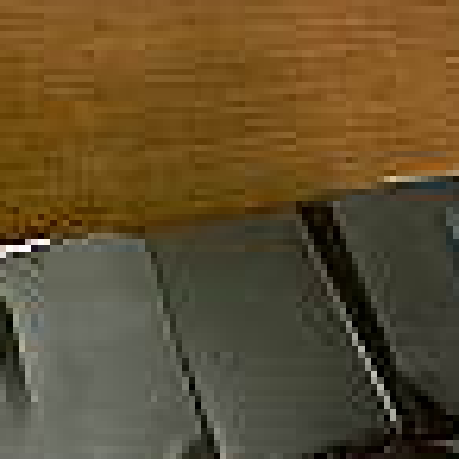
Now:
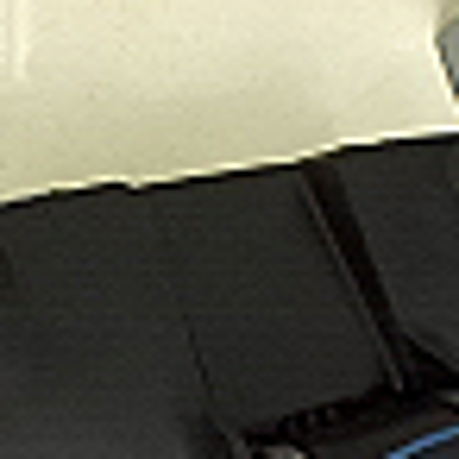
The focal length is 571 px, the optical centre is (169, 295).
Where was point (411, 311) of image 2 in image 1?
[410, 356]
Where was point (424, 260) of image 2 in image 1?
[422, 305]
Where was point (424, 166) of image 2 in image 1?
[420, 210]
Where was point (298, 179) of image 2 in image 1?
[296, 223]
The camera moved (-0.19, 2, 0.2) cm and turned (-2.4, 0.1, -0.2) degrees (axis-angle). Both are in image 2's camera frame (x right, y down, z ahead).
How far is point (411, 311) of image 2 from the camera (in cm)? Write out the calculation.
Match in image 1: (410, 356)
Lens distortion: small
Corrected for the turn = (410, 356) rotated by (2.4, -0.1, 0.2) degrees = (408, 333)
Disparity in y = 333 - 311 = 22 px
Pixels from centre = 333 - 295 = 38 px
Depth = (focal length × move down - pixels from centre × move ahead) / disparity = (571 × 2 - 38 × 0.2) / 22 = (1142 - 7.6) / 22 = 1134.4 / 22 = 51.6 cm
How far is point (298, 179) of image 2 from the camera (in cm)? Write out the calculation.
Match in image 1: (296, 223)
Lens distortion: small
Corrected for the turn = (296, 223) rotated by (2.4, -0.1, 0.2) degrees = (296, 199)
Disparity in y = 199 - 179 = 20 px
Pixels from centre = 199 - 295 = -96 px
Depth = (focal length × move down - pixels from centre × move ahead) / disparity = (571 × 2 - (-96) × 0.2) / 20 = (1142 - (-19.2)) / 20 = 1161.2 / 20 = 58.1 cm
